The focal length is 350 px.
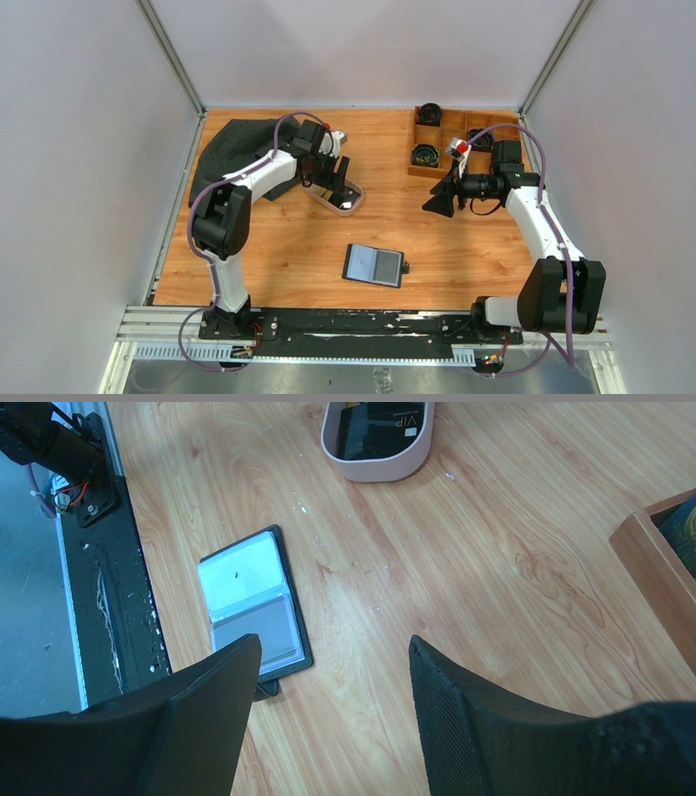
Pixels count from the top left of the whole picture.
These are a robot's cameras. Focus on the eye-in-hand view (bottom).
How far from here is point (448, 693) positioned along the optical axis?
0.088 m

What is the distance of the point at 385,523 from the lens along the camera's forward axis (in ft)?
1.128

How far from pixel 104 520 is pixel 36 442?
0.111 m

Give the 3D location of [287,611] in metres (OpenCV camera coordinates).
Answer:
(-0.056, 0.013, 0.343)

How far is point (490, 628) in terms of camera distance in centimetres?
28.8

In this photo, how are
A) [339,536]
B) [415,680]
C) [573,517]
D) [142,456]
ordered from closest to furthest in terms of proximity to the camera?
[415,680]
[573,517]
[339,536]
[142,456]

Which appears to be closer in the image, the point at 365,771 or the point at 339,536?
the point at 365,771

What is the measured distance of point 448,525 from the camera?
32.2cm

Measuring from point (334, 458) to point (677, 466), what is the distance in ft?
0.903

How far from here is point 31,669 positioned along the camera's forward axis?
45.8 centimetres

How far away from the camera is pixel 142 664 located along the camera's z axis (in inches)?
15.79

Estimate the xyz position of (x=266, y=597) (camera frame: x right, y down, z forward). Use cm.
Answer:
(-7.9, 0.0, 35.6)

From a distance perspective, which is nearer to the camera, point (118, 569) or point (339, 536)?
point (339, 536)

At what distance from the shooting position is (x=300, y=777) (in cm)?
30.9

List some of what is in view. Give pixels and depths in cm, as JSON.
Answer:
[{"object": "card holder", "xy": [249, 603], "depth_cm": 35.9}, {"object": "wooden box", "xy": [649, 550], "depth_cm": 23.0}, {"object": "tabletop", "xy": [493, 608], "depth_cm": 29.1}]

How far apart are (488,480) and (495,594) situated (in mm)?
107

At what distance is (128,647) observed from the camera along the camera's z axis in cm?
41.4

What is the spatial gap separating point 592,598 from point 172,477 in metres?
0.489
